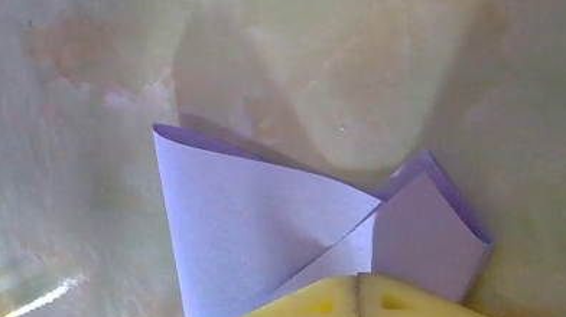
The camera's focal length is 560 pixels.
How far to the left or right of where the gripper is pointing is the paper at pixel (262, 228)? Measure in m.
Left 0.018 m
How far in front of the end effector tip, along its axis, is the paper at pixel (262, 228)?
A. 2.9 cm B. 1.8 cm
B. 1.8 cm
